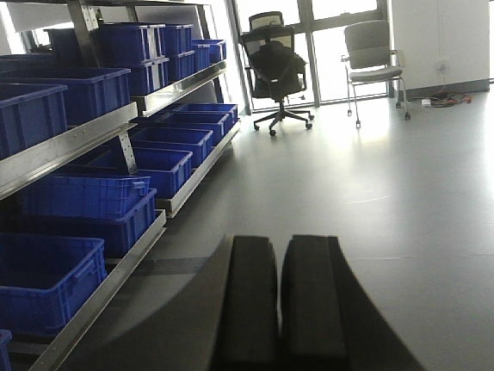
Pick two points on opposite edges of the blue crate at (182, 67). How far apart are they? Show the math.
Physical span ≈ 14.1 cm
Edges: (182, 53), (182, 78)
Apparent span = 78 - 53 = 25 px
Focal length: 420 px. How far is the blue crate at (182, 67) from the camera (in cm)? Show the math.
Distance = focal length × physical span / apparent span = 420 × 14.1 / 25 = 236.9 cm
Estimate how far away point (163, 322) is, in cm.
7.9
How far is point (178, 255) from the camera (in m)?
2.05
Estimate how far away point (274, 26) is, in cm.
368.6
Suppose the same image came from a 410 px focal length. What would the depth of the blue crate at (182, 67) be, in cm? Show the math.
Distance = focal length × physical span / apparent span = 410 × 14.1 / 25 = 231.2 cm
